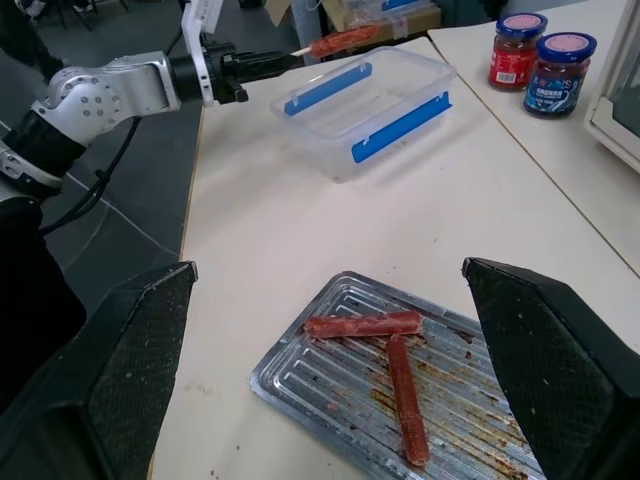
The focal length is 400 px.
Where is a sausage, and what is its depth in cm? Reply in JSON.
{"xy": [401, 322], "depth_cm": 29.9}
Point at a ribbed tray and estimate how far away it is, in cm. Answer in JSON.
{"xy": [330, 384], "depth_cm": 28.4}
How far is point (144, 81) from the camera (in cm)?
39.8
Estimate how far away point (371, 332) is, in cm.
30.0
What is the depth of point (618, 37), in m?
0.352
